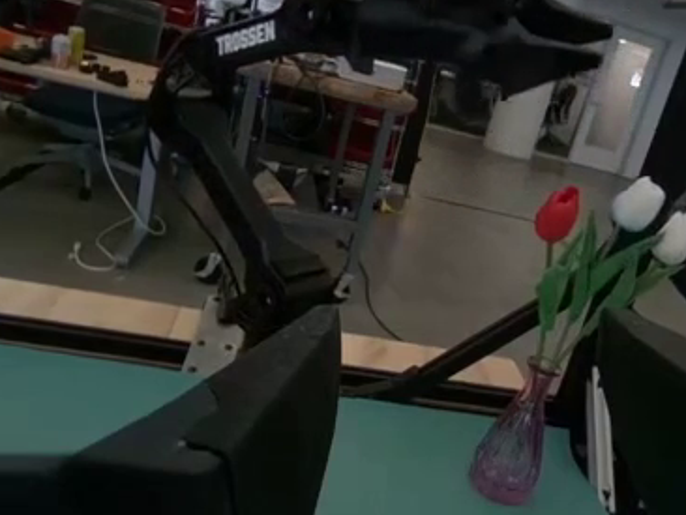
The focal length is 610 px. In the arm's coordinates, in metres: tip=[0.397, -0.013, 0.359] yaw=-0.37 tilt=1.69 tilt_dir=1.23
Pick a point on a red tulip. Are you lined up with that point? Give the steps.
Red tulip: at (561, 208)
Going straight down, the gripper lands: below the image
Error right in the image ≈ 0.109 m
Error up in the image ≈ 0.380 m
Image right, in the arm's axes = (cos(yaw), sin(yaw)) = (cos(-0.37), sin(-0.37)) = (0.932, -0.362)
Image up, in the arm's axes = (-sin(yaw), cos(yaw)) = (0.362, 0.932)
Move = error right · image right + error up · image up = 0.109 · (0.932, -0.362) + 0.380 · (0.362, 0.932) = (0.239, 0.315) m
Goal = tip + move = (0.397, -0.013) + (0.239, 0.315) = (0.636, 0.302) m
Length of the move = √(0.239² + 0.315²) = 0.395 m
Lined up (within 0.02 m)? 0.395 ≥ 0.02, so no
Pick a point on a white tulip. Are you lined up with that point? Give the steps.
White tulip: at (636, 206)
Going straight down, the gripper lands: below the image
Error right in the image ≈ 0.179 m
Error up in the image ≈ 0.409 m
Image right, in the arm's axes = (cos(yaw), sin(yaw)) = (cos(-0.37), sin(-0.37)) = (0.932, -0.362)
Image up, in the arm's axes = (-sin(yaw), cos(yaw)) = (0.362, 0.932)
Move = error right · image right + error up · image up = 0.179 · (0.932, -0.362) + 0.409 · (0.362, 0.932) = (0.315, 0.316) m
Goal = tip + move = (0.397, -0.013) + (0.315, 0.316) = (0.712, 0.303) m
Length of the move = √(0.315² + 0.316²) = 0.446 m
Lined up (within 0.02 m)? 0.446 ≥ 0.02, so no
